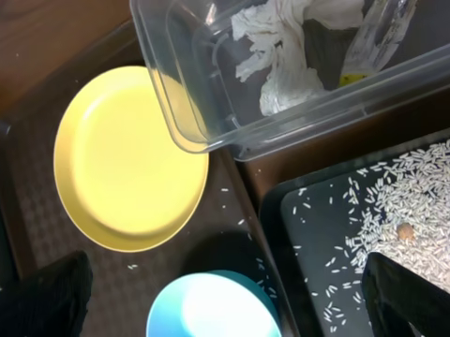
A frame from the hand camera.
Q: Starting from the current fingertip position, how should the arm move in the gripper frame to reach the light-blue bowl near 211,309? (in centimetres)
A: Left 1 cm; down 17 cm; forward 13 cm
